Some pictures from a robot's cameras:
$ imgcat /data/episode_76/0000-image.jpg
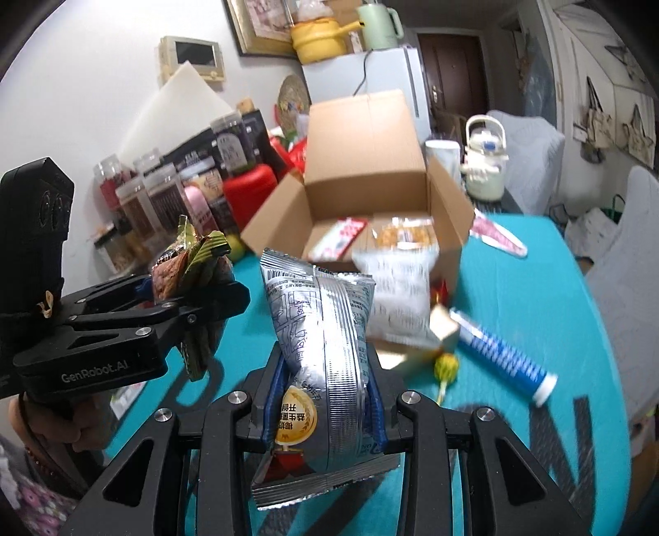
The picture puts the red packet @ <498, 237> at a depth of 34 cm.
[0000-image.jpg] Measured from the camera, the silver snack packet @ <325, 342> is 9 cm away.
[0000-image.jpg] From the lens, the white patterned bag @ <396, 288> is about 21 cm away.
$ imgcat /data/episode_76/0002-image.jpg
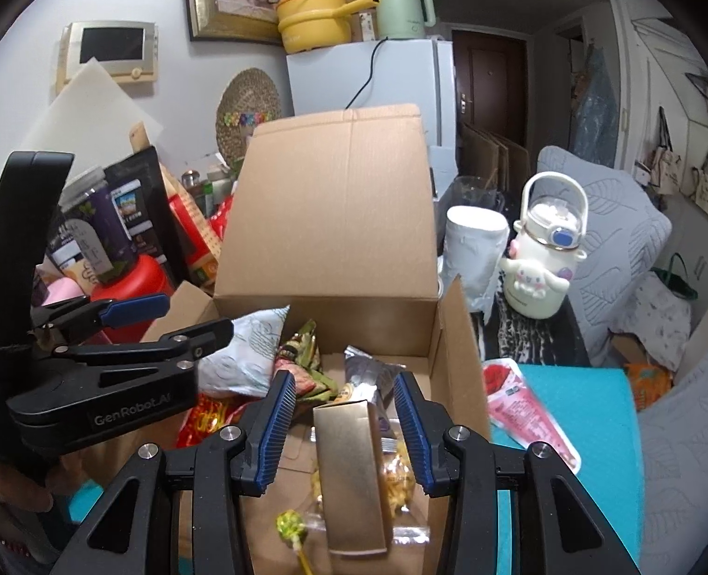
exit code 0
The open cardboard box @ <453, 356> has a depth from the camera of 19 cm.
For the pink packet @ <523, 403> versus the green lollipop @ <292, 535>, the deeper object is the pink packet.
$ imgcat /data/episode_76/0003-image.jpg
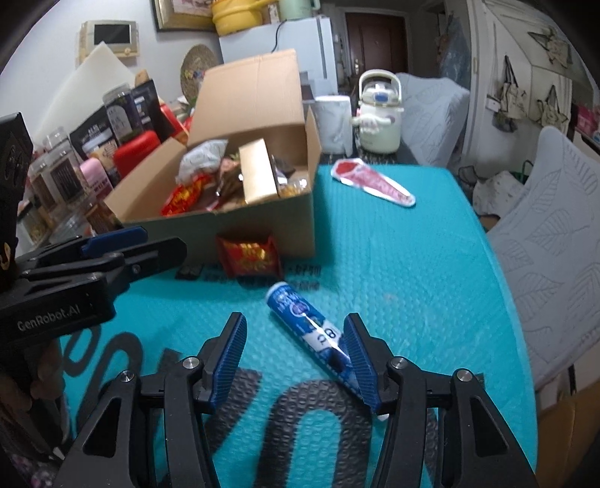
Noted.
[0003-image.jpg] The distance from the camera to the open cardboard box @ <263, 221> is 22 cm.
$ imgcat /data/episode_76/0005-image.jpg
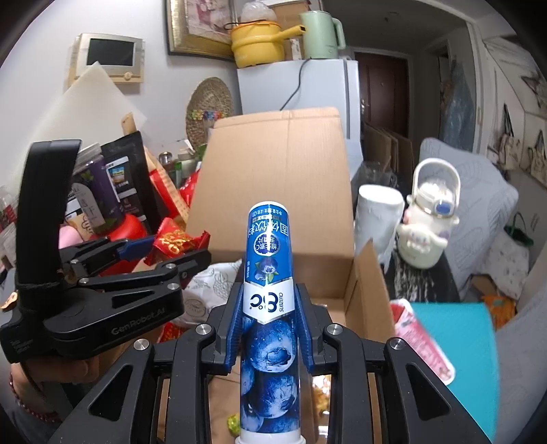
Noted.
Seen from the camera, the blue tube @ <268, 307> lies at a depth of 9 cm.
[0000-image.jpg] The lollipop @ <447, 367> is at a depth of 21 cm.
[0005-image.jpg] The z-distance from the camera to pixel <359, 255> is 22 cm.
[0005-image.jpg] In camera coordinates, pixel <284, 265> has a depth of 11 cm.
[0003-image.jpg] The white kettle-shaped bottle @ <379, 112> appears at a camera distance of 38 cm.
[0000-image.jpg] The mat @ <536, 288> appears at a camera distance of 26 cm.
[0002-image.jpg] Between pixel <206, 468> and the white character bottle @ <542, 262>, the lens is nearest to pixel <206, 468>.
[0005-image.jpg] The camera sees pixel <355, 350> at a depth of 6 cm.
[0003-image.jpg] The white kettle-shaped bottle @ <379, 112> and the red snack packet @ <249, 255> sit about 39 cm from each other.
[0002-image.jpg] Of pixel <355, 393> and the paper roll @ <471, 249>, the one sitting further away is the paper roll @ <471, 249>.
